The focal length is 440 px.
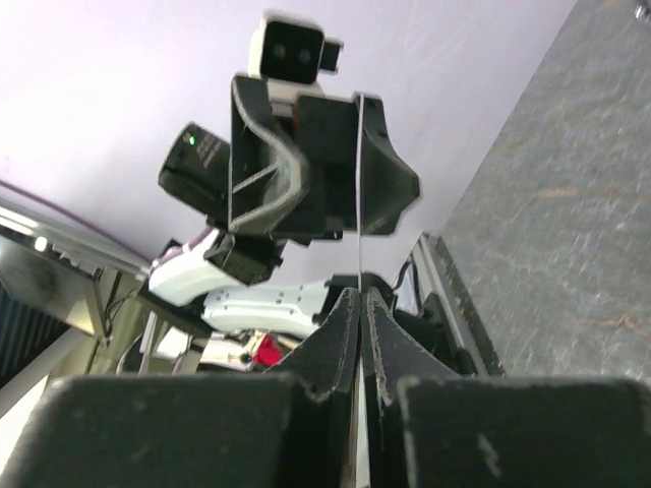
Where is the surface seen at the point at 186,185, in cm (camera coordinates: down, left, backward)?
(-4.6, 10.9, -35.8)

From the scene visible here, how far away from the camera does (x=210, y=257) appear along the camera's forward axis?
0.434m

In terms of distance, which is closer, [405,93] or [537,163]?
[537,163]

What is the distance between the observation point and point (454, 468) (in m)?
0.029

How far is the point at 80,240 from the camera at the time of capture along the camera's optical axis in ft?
2.701

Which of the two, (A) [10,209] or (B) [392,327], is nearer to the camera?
(B) [392,327]

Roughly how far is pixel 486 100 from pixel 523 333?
465 millimetres

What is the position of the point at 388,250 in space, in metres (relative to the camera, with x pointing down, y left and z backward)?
(0.013, -0.121, -0.830)

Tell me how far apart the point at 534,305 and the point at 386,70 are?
477mm

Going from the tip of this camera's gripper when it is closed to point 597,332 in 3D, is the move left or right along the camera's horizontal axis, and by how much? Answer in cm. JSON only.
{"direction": "right", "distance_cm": 18.3}

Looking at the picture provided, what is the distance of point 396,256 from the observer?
833mm

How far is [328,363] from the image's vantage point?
83 mm

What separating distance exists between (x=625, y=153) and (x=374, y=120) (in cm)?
22.9

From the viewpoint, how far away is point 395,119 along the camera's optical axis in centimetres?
73.5

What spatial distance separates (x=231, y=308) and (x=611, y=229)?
17.26 inches

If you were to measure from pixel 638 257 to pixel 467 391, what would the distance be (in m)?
0.334

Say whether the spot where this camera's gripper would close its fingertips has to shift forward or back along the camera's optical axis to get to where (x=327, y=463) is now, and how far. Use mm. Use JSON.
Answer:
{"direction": "back", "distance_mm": 93}

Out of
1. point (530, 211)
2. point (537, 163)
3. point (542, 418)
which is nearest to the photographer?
point (542, 418)

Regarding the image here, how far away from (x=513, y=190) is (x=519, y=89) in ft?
0.764

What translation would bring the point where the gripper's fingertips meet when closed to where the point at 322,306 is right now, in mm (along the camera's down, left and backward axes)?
(54, 14, -355)

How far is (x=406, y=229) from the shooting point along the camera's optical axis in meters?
0.810

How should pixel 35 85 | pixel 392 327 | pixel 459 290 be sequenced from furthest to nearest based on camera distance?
1. pixel 35 85
2. pixel 459 290
3. pixel 392 327

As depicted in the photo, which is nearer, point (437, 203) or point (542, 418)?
point (542, 418)

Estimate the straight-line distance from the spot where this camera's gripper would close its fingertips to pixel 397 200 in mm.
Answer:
96

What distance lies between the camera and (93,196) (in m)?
0.822

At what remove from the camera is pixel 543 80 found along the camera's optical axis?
0.575 metres

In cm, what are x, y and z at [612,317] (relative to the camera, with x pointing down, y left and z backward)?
(5.2, -20.2, -29.0)
